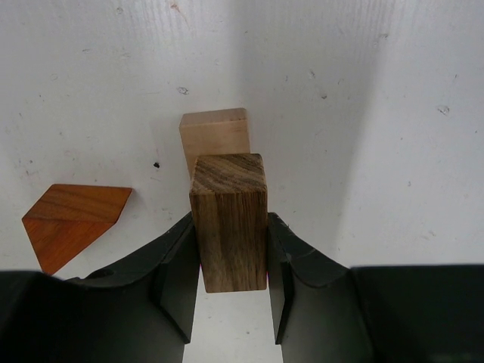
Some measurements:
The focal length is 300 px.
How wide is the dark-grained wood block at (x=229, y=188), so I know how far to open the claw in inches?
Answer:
~1.1 in
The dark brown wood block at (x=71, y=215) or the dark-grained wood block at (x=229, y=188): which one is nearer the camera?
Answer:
the dark-grained wood block
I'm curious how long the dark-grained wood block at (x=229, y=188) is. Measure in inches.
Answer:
~2.5 in
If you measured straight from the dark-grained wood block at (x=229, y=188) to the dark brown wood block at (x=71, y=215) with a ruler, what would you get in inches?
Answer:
~3.1 in
